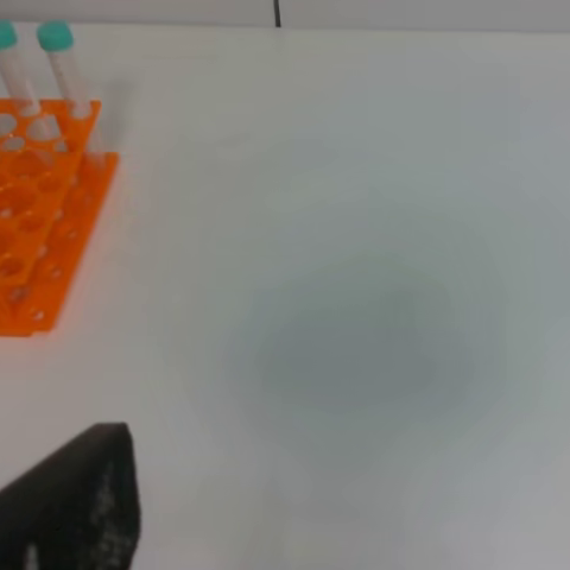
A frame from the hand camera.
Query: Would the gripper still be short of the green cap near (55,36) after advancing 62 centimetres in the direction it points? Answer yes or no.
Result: No.
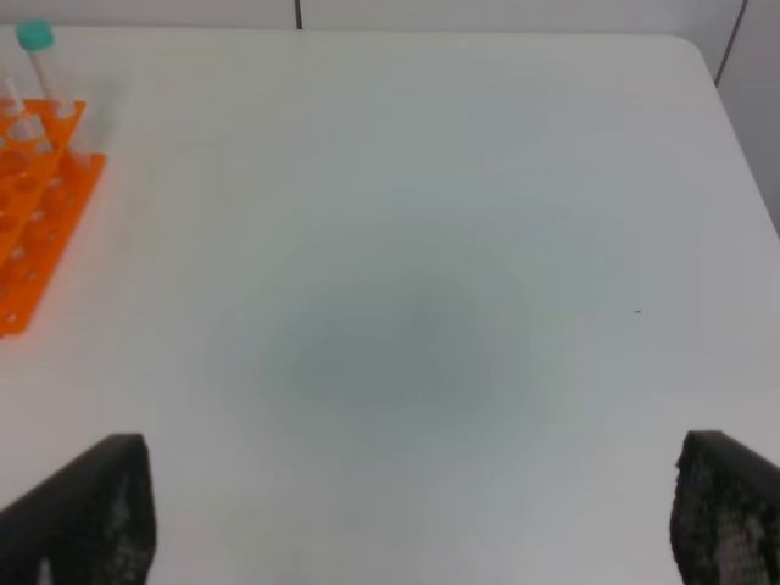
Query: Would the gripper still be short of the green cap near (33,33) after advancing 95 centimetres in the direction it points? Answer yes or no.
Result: No.
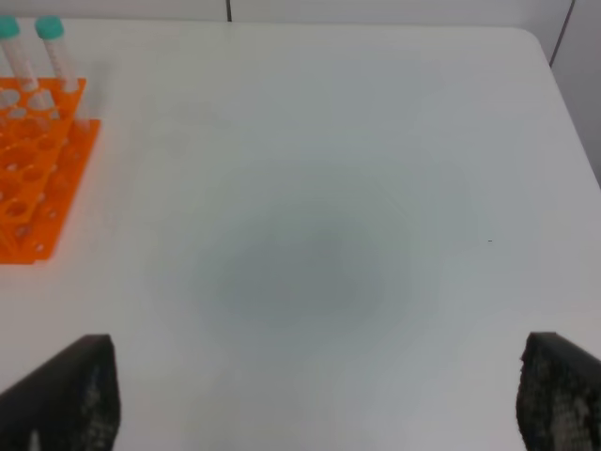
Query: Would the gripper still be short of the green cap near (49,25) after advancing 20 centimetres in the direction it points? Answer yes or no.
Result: Yes.
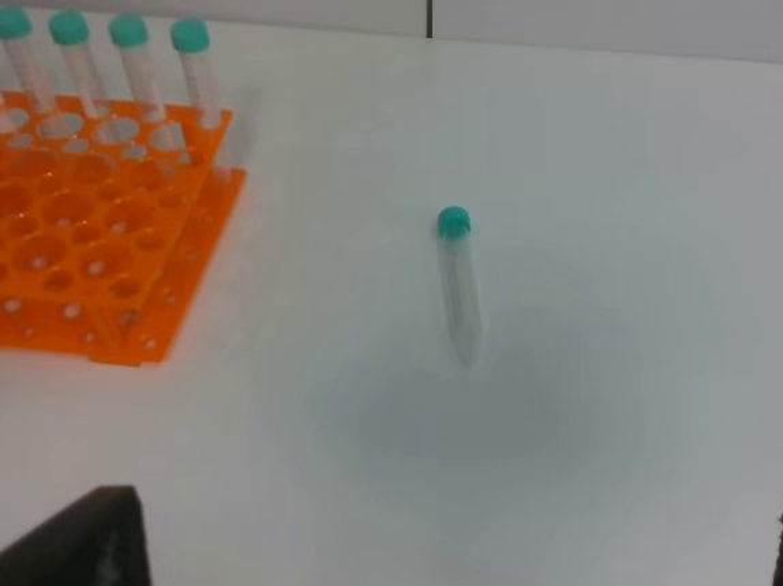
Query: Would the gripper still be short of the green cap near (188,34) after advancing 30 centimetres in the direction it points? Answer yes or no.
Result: Yes.
